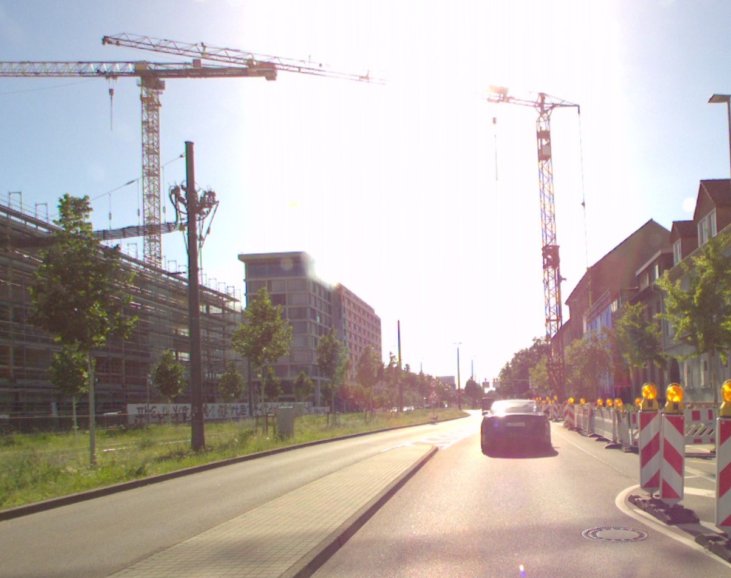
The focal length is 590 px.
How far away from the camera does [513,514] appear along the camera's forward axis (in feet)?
22.8

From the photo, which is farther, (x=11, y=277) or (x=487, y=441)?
(x=11, y=277)

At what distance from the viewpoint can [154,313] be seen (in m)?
85.7

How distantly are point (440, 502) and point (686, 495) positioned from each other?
345 cm

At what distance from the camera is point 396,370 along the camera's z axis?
53302 mm

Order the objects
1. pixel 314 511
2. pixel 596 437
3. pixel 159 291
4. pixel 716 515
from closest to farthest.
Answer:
pixel 716 515 < pixel 314 511 < pixel 596 437 < pixel 159 291

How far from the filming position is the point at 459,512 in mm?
7199

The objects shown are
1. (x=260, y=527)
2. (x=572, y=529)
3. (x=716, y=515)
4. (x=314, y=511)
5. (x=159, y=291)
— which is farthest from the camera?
(x=159, y=291)

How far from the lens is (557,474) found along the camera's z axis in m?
10.2

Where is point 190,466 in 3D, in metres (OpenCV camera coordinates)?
(-3.82, 4.01, 13.94)

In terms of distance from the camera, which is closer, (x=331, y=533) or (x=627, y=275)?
(x=331, y=533)

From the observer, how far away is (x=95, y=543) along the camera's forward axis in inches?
269

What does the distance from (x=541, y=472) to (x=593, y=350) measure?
104 ft

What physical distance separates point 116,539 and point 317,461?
794 centimetres

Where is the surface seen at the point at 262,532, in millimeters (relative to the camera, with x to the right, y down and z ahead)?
(-1078, 2586, 6363)

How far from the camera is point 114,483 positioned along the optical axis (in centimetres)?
1128

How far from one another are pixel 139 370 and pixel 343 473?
77.1 m

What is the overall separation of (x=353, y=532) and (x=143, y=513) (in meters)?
3.67

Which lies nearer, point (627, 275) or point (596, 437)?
point (596, 437)

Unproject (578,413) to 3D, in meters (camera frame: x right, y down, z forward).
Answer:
(9.27, 5.21, 23.94)

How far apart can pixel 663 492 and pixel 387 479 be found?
15.8ft

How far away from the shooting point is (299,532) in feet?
20.3

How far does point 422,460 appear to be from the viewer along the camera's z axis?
41.8 feet
